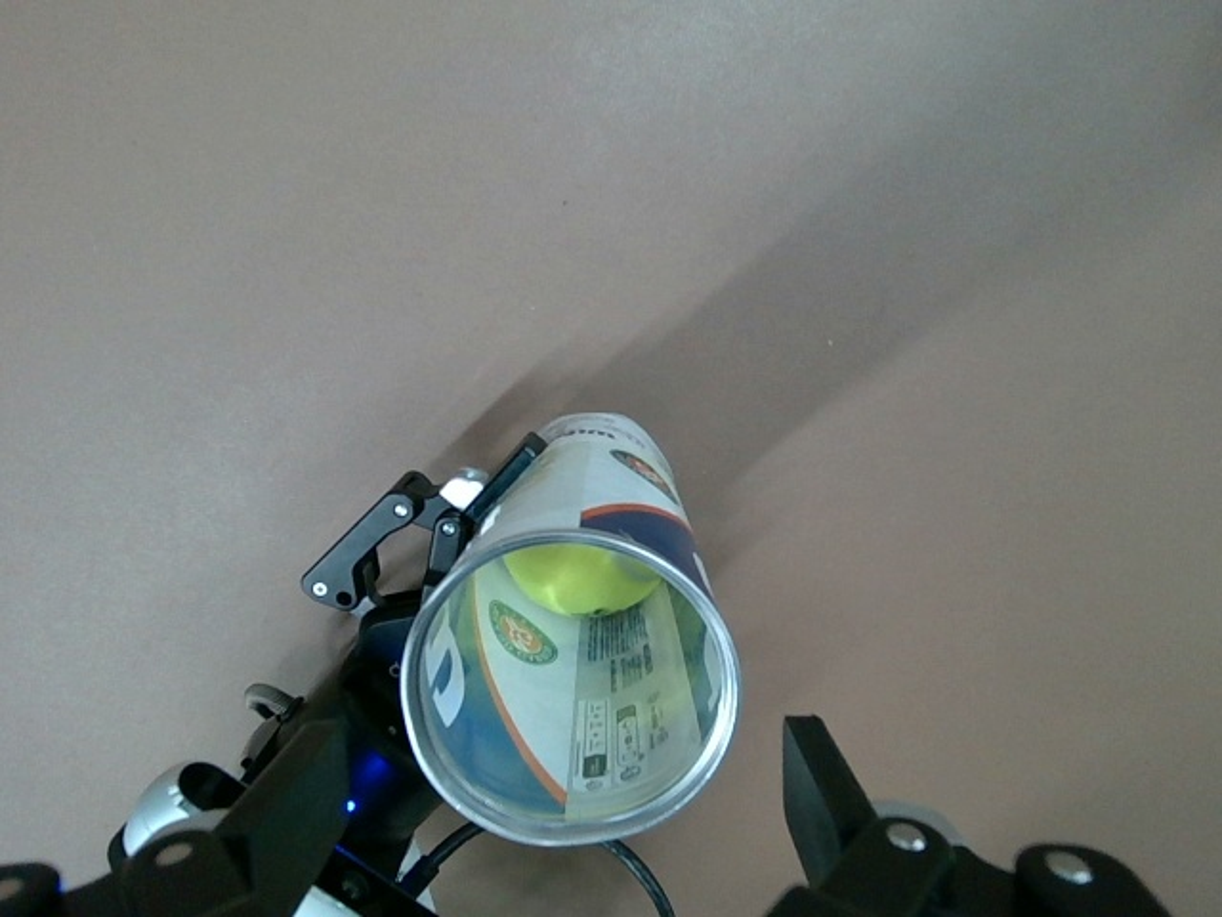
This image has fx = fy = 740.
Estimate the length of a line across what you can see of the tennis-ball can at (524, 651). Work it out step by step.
Physical size ≈ 7.4 cm
Edge pixels: (402, 695), (710, 585)
Size in pixels = √((710 - 402)² + (695 - 585)²) = 327 px
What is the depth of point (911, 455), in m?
0.369
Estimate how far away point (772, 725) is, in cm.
41.4
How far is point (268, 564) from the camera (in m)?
0.376
